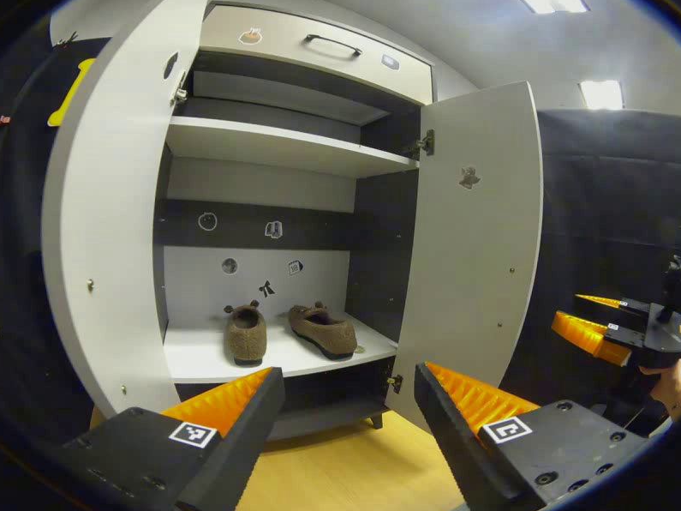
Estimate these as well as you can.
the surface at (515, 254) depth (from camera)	35.1cm
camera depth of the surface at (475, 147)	40.4cm
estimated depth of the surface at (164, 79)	19.2cm
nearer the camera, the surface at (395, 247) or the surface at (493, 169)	The surface at (493, 169)
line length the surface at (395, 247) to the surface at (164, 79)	55.8cm
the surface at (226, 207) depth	60.4cm
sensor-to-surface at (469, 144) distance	41.4cm
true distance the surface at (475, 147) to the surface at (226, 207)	55.5cm
